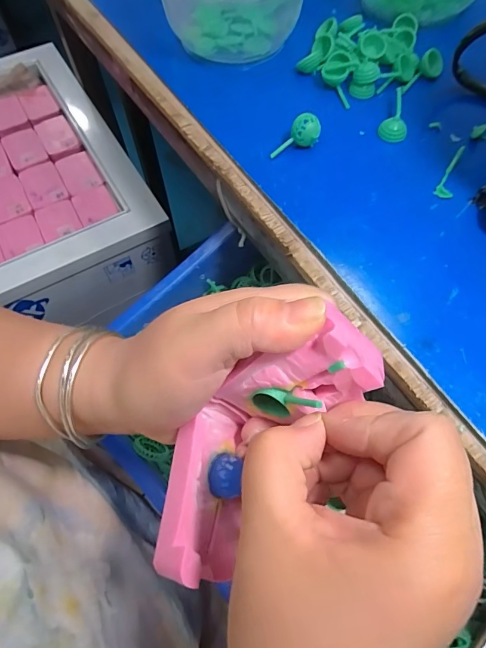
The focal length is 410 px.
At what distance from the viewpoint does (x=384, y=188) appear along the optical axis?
0.27 m

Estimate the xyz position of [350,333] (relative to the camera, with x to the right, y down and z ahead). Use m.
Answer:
(0.041, 0.003, 0.155)

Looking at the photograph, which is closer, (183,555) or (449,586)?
(449,586)

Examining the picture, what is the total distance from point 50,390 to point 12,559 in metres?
0.08

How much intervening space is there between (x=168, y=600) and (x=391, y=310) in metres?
0.23

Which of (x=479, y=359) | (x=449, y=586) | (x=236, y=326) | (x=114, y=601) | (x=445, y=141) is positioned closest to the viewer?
(x=449, y=586)

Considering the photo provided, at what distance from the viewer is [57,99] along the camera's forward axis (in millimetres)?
587

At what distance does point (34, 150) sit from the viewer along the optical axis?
54.5 centimetres

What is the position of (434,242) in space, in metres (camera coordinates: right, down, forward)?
(0.116, -0.049, 0.250)

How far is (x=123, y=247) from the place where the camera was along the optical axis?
46.2cm

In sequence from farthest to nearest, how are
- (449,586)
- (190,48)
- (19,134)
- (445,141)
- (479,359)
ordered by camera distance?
(19,134), (190,48), (445,141), (479,359), (449,586)

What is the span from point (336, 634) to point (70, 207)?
0.51m

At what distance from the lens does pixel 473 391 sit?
8.09 inches

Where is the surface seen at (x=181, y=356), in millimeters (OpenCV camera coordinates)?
(-23, 12, 150)

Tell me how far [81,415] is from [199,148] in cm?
20.6

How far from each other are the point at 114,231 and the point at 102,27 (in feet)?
0.61

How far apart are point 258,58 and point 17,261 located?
31.3 centimetres

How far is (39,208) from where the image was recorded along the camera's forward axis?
499 mm

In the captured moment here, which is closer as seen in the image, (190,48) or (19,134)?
(190,48)

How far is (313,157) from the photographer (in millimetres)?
288

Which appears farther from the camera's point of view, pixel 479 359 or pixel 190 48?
pixel 190 48

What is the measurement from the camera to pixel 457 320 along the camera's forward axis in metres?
0.23

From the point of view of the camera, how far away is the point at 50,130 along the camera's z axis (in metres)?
0.56
